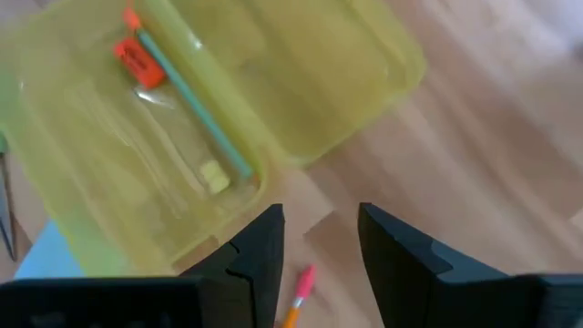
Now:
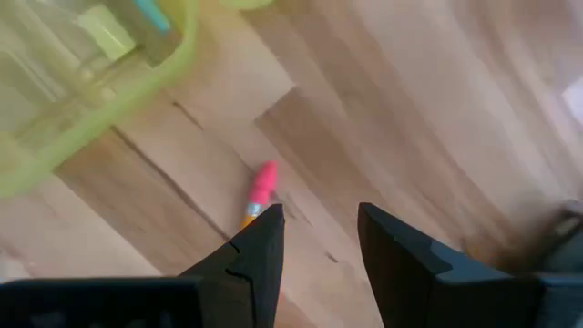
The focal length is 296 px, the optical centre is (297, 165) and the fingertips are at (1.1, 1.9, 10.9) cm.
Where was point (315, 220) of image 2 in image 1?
[345, 310]
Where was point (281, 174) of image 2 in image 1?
[319, 274]
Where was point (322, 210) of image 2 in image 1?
[350, 301]
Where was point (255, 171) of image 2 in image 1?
[301, 272]
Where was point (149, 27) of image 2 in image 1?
[239, 171]
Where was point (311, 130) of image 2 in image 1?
[344, 242]
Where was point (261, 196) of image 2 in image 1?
[304, 291]
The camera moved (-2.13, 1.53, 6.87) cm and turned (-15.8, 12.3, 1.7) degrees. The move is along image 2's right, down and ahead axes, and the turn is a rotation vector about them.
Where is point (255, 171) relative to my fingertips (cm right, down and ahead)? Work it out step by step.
Same point in image 1: (301, 272)
Lens distortion: small
Corrected for the turn = (301, 272) rotated by (15.8, -12.3, -1.7) degrees = (240, 188)
Parallax in y = 188 − 171 = 17 px
Pixels from centre = 188 − 165 = 23 px
Depth = (focal length × move down − pixels from centre × move ahead) / parallax = (296 × 1.53 − 23 × 6.87) / 17 = (452.88 − 158.01) / 17 = 294.87 / 17 = 17.3 cm
Right of the camera = (x − centre x) × depth / focal length = (255 − 297) × 17.3 / 296 = -2.5 cm
Down from the camera = (y − centre y) × depth / focal length = (171 − 165) × 17.3 / 296 = 0.4 cm
From the fingertips = (right, down, depth) − fingertips = (-2.5, 0.4, 17.3) − (1.1, 1.9, 10.9) = (-3.6, -1.5, 6.4) cm
Would the fingertips close on that exact spot? no
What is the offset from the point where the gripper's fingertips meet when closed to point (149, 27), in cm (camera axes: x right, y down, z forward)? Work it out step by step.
Same point in image 1: (239, 171)
Lens distortion: small
Corrected for the turn = (239, 171) rotated by (15.8, -12.3, -1.7) degrees = (164, 88)
Parallax in y = 88 − 27 = 61 px
Pixels from centre = 88 − 165 = -77 px
Depth = (focal length × move down − pixels from centre × move ahead) / parallax = (296 × 1.53 − (-77) × 6.87) / 61 = (452.88 − (-528.99)) / 61 = 981.87 / 61 = 16.1 cm
Right of the camera = (x − centre x) × depth / focal length = (149 − 297) × 16.1 / 296 = -8.1 cm
Down from the camera = (y − centre y) × depth / focal length = (27 − 165) × 16.1 / 296 = -7.5 cm
From the fingertips = (right, down, depth) − fingertips = (-8.1, -7.5, 16.1) − (1.1, 1.9, 10.9) = (-9.2, -9.4, 5.2) cm
Would the fingertips close on that exact spot? no
